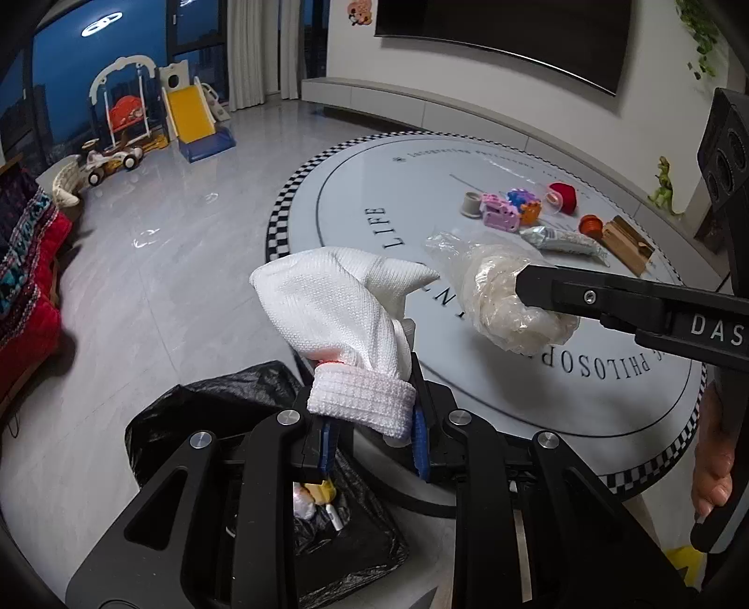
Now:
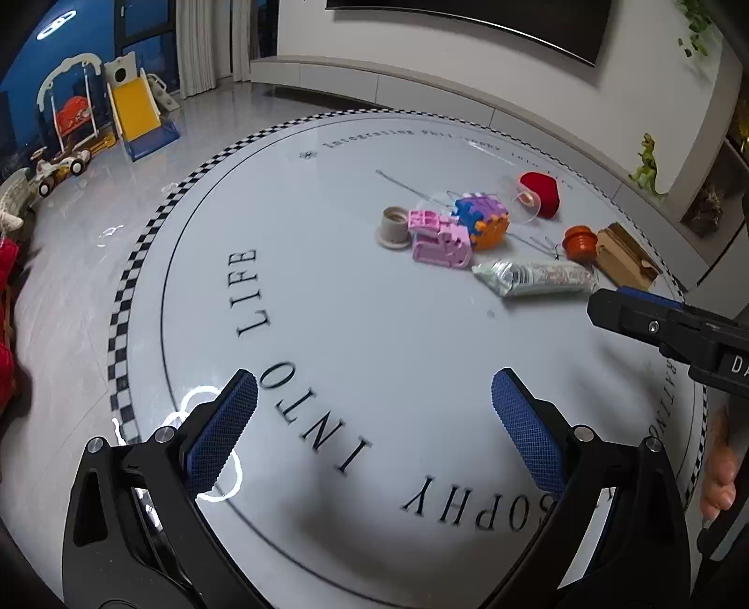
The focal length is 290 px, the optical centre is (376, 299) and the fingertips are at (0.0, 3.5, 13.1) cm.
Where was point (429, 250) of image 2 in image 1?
[494, 217]
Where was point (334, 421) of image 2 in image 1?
[452, 293]
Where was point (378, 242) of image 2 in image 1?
[461, 213]
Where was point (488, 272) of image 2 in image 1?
[529, 232]
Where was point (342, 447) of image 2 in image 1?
[458, 305]
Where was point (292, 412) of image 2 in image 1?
[427, 286]
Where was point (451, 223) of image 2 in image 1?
[507, 203]
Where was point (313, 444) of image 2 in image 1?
[442, 302]
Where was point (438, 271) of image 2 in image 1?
[499, 232]
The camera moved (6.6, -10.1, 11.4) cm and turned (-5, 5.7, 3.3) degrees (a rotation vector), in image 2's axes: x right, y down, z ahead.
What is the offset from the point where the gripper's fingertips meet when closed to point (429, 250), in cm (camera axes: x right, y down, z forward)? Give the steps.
Match in image 1: (494, 217)
Lens distortion: too large to triangulate
Depth ≈ 22.5 cm
Right of the camera = (x − centre x) × depth ÷ focal length = (429 − 376) × 22.5 ÷ 290 = 4.1 cm
Down from the camera = (y − centre y) × depth ÷ focal length = (250 − 299) × 22.5 ÷ 290 = -3.8 cm
From the fingertips = (right, down, depth) − fingertips = (4.1, -3.8, 22.5) − (0.0, 3.5, 13.1) = (4.1, -7.3, 9.4) cm
Is that point where the fingertips would close? no
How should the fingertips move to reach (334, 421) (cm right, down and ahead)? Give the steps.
Match in image 1: (452, 293)
Lens distortion: small
Without the rotation = (452, 293) rotated by (5, -5.7, -3.3) degrees = (421, 264)
Disparity in y = 264 − 421 = -157 px
Pixels from centre = 264 − 299 = -35 px
Depth = (focal length × move down − pixels from centre × move ahead) ÷ disparity = (290 × (-10.1) − (-35) × 11.4) ÷ (-157) = (-2929 − (-399)) ÷ (-157) = -2530 ÷ (-157) = 16.1 cm
Right of the camera ≈ -2.5 cm
Down from the camera ≈ 7.3 cm
From the fingertips = (right, down, depth) − fingertips = (-2.5, 7.3, 16.1) − (0.0, 3.5, 13.1) = (-2.5, 3.8, 3.0) cm
Is that point where the fingertips would close? no
